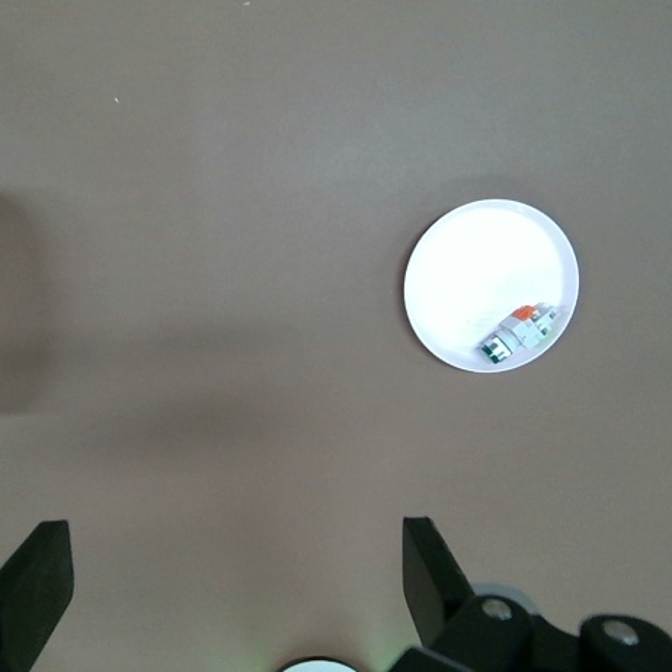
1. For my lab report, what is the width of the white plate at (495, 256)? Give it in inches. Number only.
7.2
